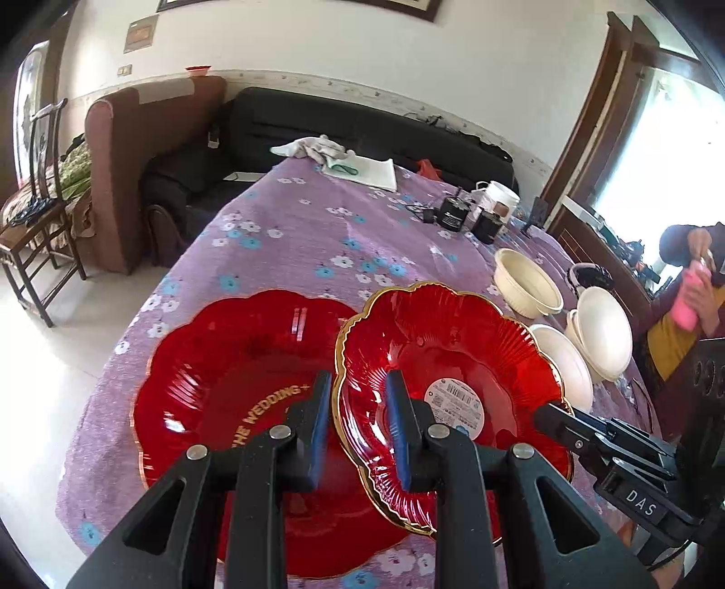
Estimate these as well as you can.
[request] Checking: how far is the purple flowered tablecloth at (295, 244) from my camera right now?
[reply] 34.8 cm or so.
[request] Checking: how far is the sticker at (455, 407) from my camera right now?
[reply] 14.7 cm or so.
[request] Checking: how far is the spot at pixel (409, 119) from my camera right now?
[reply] 137.5 cm or so.
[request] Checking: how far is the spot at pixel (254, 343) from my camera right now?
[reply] 20.7 cm or so.
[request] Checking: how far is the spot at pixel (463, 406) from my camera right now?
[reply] 14.9 cm or so.
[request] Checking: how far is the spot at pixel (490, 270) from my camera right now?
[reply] 44.6 cm or so.
